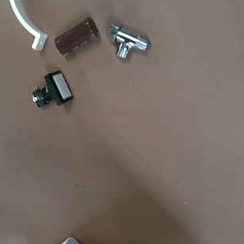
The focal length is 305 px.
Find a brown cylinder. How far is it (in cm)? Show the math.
Pixel: (76, 36)
Edges: (57, 48), (95, 25)
Size in pixels = sqrt((95 - 57)**2 + (48 - 25)**2) = 44 px
Actual size ~ 6.4 cm
Distance = focal length * actual size / size in pixels = 305 * 6.4 / 44 = 44.4 cm
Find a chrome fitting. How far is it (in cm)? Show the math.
Pixel: (127, 39)
Edges: (119, 57), (132, 31)
Size in pixels = sqrt((132 - 119)**2 + (57 - 31)**2) = 29 px
Actual size ~ 3.8 cm
Distance = focal length * actual size / size in pixels = 305 * 3.8 / 29 = 40.0 cm
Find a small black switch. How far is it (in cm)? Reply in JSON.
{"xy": [53, 90], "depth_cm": 47.2}
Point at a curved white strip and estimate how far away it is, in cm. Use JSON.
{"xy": [18, 9], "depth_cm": 46.1}
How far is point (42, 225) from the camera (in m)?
0.620
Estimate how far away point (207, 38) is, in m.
0.405
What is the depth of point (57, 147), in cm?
54.3
